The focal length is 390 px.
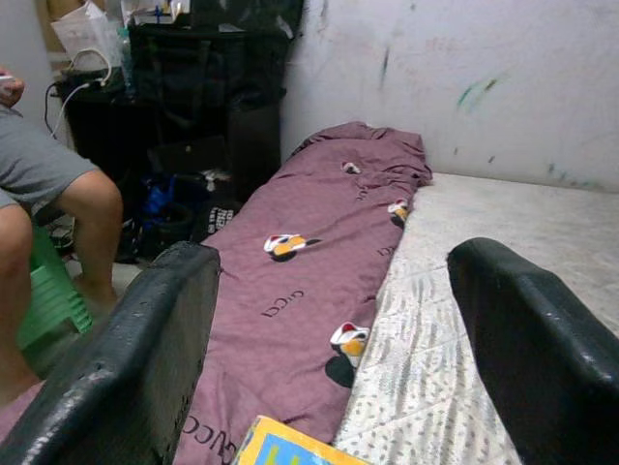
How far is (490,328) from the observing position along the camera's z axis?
8.4cm

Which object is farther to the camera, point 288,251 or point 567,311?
point 288,251

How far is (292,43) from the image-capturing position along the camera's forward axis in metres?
1.34

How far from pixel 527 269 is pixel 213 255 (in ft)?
0.23

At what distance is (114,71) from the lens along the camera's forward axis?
1398 mm

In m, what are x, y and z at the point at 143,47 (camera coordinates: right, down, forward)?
(-0.492, -0.528, 1.152)

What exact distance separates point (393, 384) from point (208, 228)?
2.916 ft

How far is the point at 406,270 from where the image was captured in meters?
0.81

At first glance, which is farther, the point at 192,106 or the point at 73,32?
the point at 73,32

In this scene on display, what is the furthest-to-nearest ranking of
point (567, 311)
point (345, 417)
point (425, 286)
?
1. point (425, 286)
2. point (345, 417)
3. point (567, 311)

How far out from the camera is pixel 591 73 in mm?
1121

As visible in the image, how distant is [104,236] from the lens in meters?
0.99

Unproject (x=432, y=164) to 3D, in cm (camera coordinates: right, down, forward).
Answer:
(41.9, -22.2, 136.5)

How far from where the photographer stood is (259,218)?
3.222 feet

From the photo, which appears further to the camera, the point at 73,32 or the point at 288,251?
the point at 73,32

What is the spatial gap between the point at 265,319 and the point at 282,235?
0.922 feet

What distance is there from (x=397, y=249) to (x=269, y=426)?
20.71 inches

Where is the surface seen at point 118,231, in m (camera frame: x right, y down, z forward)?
(-0.498, 0.007, 1.015)

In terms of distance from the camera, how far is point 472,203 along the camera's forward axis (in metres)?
1.12

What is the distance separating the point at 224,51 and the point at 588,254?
3.353ft

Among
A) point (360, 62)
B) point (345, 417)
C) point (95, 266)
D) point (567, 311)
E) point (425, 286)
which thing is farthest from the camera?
point (360, 62)

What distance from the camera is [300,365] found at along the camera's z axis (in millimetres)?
565

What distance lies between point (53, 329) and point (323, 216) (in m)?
0.80
